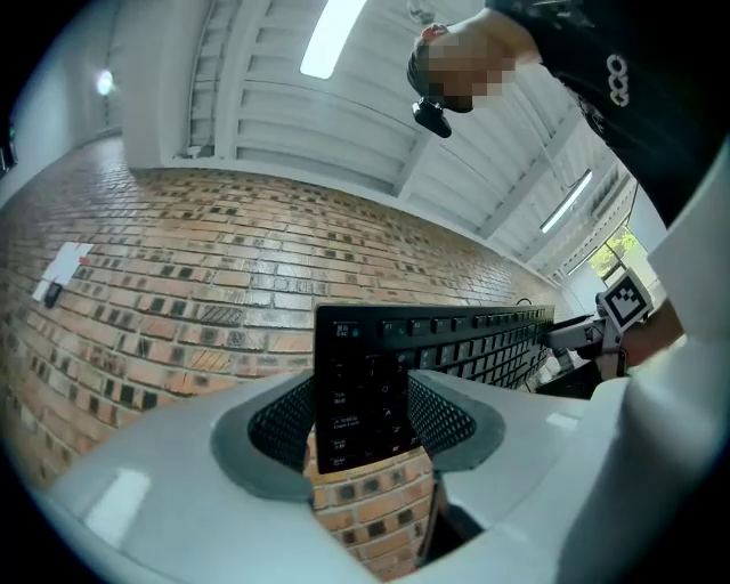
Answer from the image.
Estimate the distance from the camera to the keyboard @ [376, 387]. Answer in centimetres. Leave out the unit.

9.1

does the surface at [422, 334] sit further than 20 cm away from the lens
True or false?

False.

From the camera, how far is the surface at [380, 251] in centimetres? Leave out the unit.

80.7

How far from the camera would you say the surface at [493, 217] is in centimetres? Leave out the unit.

194.8

